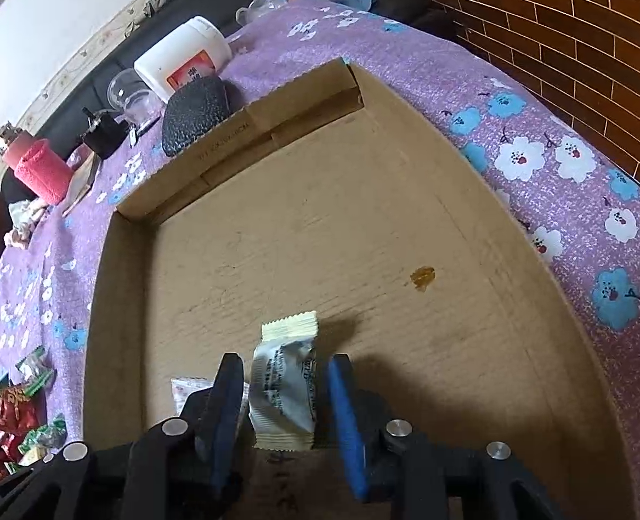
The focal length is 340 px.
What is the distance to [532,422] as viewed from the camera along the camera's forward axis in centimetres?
9.3

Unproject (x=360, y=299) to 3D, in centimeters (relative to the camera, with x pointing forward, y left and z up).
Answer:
(14.6, -1.8, -1.7)

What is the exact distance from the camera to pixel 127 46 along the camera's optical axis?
40.77 inches

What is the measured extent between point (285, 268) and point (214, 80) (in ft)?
0.79

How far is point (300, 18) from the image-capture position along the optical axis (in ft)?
1.18

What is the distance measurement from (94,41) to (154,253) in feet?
5.19

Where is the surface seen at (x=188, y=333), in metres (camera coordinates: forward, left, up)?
(0.176, 0.073, -0.041)

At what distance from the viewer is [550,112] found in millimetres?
135

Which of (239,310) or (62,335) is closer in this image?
(239,310)

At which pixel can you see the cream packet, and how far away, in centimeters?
(288,391), 10.8 centimeters

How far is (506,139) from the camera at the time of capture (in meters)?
0.14

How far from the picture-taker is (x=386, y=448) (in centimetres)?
7.4

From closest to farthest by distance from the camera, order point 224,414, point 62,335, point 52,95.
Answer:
point 224,414, point 62,335, point 52,95

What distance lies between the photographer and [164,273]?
0.21 metres

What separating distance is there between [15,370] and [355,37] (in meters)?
0.50

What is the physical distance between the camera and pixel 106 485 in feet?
0.18

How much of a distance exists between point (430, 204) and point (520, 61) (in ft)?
2.71

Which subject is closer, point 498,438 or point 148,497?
point 148,497
